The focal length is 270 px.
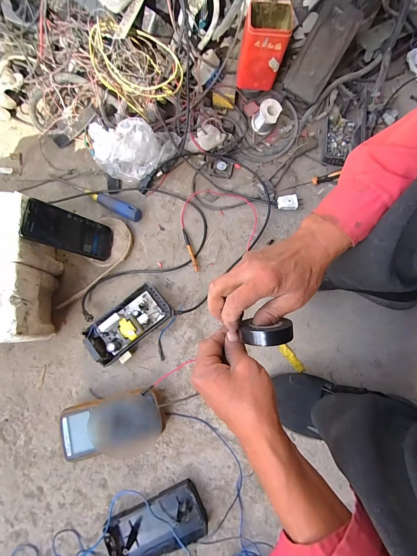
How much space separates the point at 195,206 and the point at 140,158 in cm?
16.6

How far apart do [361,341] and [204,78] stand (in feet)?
2.308

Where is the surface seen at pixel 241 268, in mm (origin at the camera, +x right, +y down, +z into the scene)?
(38, -10, 318)

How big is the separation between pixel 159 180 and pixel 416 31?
73.0 centimetres

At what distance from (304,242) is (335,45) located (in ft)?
1.941

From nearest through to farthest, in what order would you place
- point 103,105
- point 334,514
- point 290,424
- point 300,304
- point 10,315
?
point 334,514 < point 300,304 < point 10,315 < point 290,424 < point 103,105

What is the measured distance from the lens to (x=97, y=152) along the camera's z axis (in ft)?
1.901

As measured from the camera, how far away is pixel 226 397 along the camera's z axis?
10.48 inches

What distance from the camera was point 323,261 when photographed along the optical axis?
0.314m

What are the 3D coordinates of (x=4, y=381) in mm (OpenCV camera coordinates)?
(-411, 210, 544)

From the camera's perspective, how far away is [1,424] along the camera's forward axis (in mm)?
526

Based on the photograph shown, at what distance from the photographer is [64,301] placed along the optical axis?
0.578m

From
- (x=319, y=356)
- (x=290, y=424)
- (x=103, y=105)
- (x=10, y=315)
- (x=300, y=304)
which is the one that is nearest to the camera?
(x=300, y=304)

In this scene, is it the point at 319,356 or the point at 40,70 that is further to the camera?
the point at 40,70

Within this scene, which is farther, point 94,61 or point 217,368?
point 94,61

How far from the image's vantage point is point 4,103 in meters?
0.660

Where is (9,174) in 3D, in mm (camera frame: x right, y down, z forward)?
(-472, -244, 648)

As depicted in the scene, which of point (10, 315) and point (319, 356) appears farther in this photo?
point (319, 356)

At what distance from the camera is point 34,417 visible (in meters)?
0.528

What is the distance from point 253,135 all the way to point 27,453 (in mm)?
845

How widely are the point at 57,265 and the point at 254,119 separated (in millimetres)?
573

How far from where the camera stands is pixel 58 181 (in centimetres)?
64.2

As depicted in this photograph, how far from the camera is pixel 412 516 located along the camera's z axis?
20.6 cm
